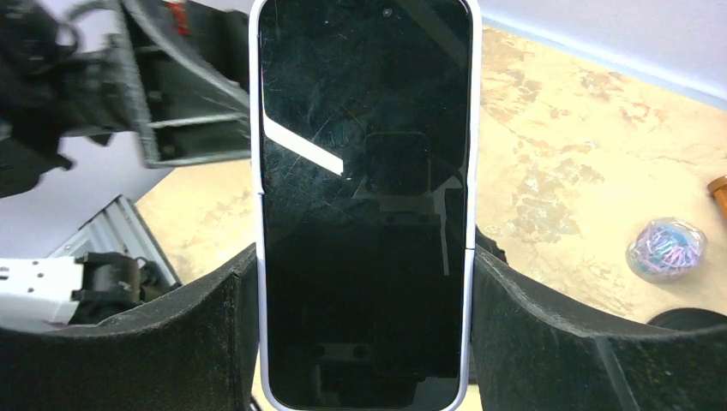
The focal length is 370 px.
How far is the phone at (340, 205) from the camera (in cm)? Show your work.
Physical size: about 7.0 cm
Edges: (255, 205), (474, 205)
Size in pixels = 474 - 255 = 219 px
Depth = focal length * physical size / size in pixels = 370 * 7.0 / 219 = 11.8 cm
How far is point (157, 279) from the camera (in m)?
0.596
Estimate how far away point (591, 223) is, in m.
0.466
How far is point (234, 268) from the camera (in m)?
0.112
